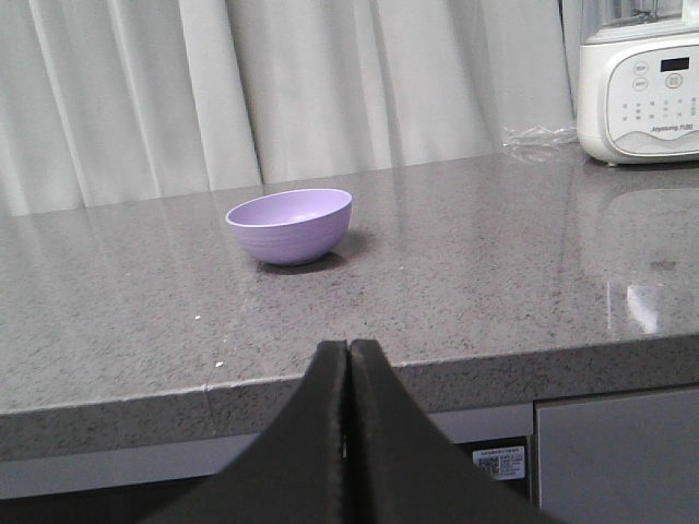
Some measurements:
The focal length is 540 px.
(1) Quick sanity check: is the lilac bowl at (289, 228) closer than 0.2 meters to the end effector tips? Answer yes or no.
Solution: No
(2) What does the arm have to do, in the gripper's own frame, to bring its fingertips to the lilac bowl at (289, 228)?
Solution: Left 0.051 meters, then down 0.098 meters, then forward 0.380 meters
